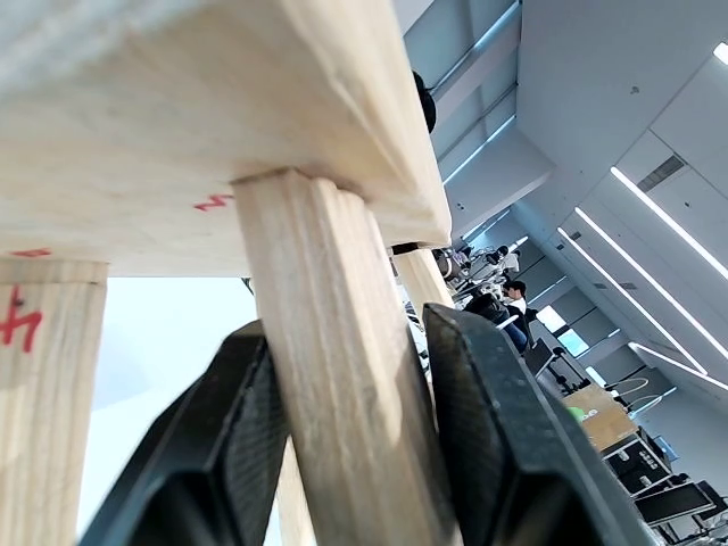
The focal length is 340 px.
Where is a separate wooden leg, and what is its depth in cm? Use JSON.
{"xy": [353, 386], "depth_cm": 6.3}
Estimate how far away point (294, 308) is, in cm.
6.6
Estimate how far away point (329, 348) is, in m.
0.06
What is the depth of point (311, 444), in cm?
6.5
